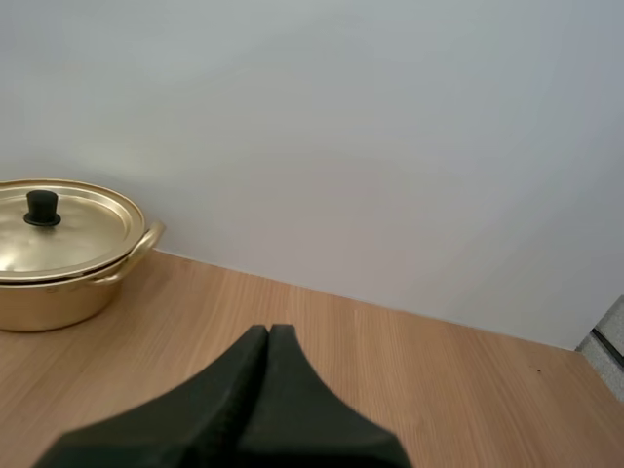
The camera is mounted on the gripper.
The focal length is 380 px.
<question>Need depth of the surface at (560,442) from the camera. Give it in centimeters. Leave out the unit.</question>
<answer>37.8</answer>
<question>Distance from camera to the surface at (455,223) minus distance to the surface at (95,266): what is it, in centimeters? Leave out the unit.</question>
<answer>12.3</answer>
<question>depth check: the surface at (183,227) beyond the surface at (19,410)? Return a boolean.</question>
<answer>True</answer>
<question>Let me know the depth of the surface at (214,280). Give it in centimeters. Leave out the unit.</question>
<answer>44.7</answer>
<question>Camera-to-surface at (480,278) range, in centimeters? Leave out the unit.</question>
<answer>46.1</answer>
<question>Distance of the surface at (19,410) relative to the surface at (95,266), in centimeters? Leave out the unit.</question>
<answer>11.2</answer>
